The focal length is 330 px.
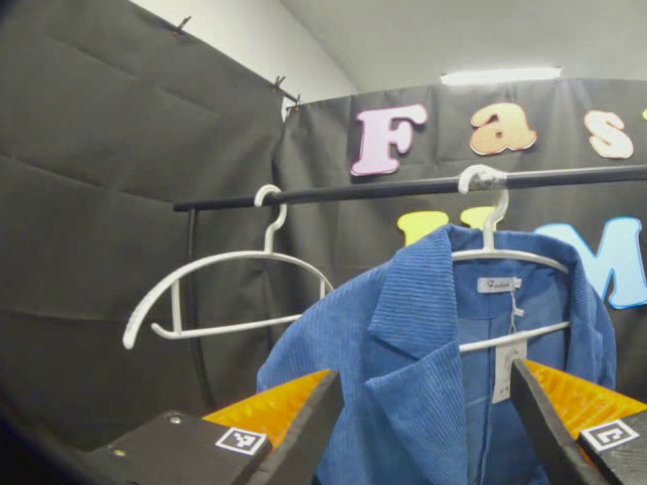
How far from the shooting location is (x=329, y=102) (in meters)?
1.280

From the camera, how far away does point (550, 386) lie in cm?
9.9

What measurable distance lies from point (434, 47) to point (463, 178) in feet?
8.557

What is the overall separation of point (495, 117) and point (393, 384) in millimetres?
1090

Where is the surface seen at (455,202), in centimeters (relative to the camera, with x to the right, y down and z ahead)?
(39.9, -13.5, 91.1)

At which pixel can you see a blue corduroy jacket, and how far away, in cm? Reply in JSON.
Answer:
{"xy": [415, 381], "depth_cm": 21.0}

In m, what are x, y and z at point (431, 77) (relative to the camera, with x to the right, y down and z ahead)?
(0.934, -1.758, 2.525)

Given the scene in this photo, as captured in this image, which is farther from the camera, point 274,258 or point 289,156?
point 289,156

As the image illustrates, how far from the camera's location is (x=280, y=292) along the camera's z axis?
1.146 meters

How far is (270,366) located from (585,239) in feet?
2.667

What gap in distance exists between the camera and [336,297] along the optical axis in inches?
9.47

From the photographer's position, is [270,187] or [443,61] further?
[443,61]

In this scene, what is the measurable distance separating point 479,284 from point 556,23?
251.3cm

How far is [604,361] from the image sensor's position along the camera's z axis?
24.9cm

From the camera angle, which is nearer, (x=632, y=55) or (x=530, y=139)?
(x=530, y=139)

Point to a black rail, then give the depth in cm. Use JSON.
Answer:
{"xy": [576, 175], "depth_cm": 23.3}

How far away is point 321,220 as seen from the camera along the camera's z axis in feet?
3.704

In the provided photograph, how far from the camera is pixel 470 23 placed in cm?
166.6

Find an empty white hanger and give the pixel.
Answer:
(213,291)

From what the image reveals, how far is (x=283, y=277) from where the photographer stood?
1.149 metres
